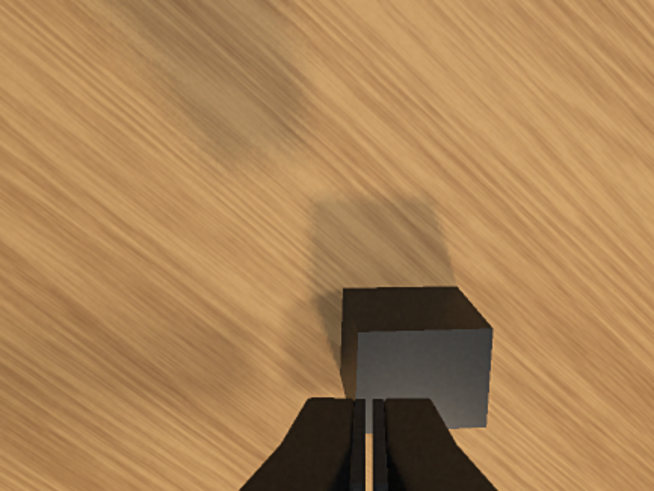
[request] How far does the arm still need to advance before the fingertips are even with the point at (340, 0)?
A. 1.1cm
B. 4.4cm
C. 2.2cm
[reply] B
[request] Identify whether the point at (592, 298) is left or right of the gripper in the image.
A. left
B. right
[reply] B
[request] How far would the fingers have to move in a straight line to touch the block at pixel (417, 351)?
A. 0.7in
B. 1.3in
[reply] B
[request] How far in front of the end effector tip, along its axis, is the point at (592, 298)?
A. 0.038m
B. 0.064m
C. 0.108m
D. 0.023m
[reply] B
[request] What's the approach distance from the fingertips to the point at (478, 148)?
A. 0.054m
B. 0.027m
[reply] A
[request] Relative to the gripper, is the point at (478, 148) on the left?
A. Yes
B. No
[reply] B
